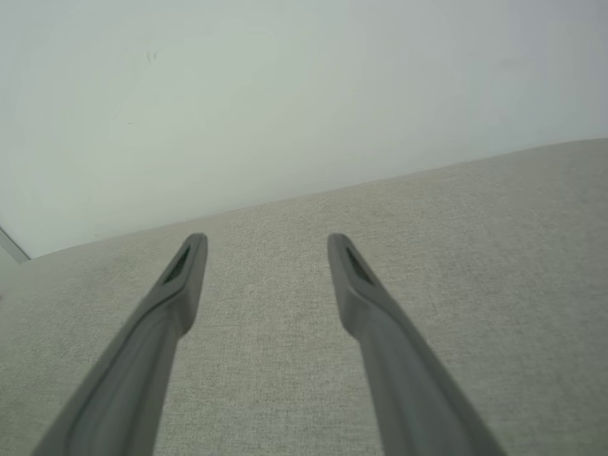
depth at pixel (369, 436):
18.7cm
depth diff pixel (251, 40) - pixel (541, 225):
19.5cm
dist pixel (369, 436) to pixel (251, 40):
53.6cm
pixel (405, 132) z distance from camera:
56.7cm
